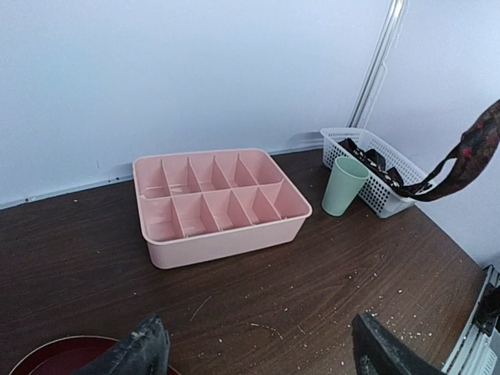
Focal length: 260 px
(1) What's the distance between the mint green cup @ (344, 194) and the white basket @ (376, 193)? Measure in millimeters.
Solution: 126 millimeters
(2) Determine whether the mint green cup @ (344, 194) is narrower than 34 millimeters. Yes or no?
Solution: no
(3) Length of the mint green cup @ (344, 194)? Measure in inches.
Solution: 5.6 inches
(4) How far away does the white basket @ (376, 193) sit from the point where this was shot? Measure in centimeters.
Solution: 63.5 centimeters
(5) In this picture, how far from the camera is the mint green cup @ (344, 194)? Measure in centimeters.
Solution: 57.3 centimeters
